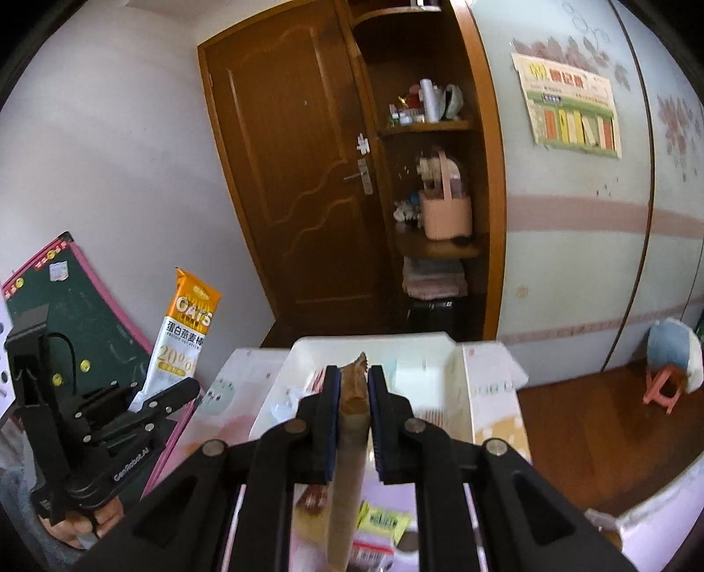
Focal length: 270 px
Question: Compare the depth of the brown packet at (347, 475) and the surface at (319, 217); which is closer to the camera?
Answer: the brown packet at (347, 475)

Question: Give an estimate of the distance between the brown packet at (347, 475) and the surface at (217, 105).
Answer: approx. 175.9 centimeters

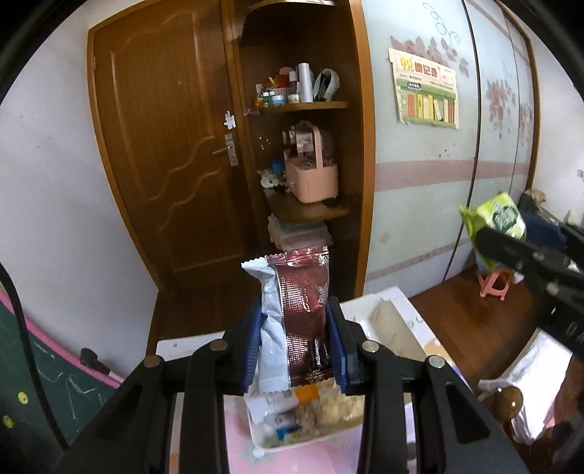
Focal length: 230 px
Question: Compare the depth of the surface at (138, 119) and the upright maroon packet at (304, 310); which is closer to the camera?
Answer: the upright maroon packet at (304, 310)

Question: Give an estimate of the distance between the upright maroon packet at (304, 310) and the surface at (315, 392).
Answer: approx. 31.3 centimeters

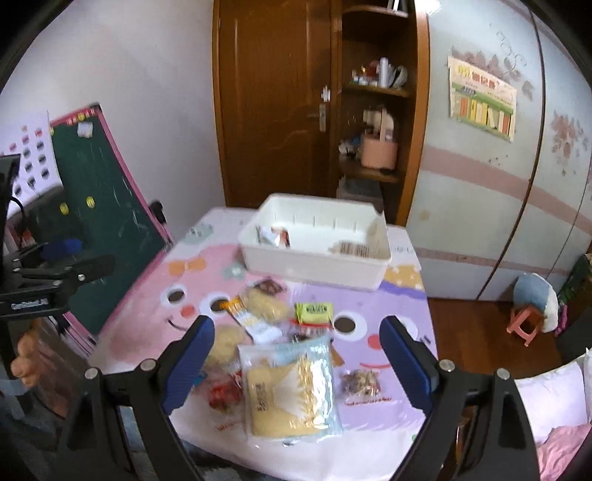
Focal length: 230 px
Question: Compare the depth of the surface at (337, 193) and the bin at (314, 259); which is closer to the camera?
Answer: the bin at (314, 259)

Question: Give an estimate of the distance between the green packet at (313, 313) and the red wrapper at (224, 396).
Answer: approx. 21.0 centimeters

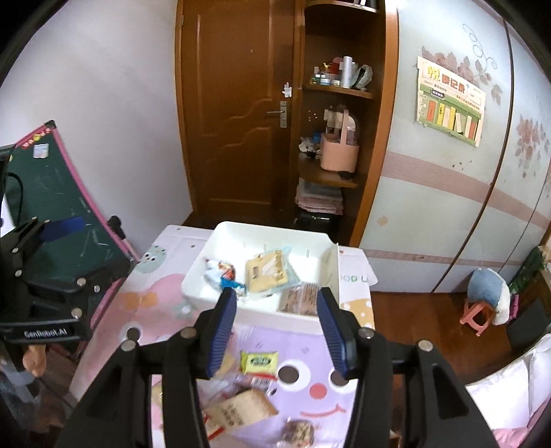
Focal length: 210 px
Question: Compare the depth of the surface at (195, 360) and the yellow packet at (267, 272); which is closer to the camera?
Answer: the surface at (195, 360)

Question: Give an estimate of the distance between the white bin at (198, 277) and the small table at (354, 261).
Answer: approx. 42.1 centimeters

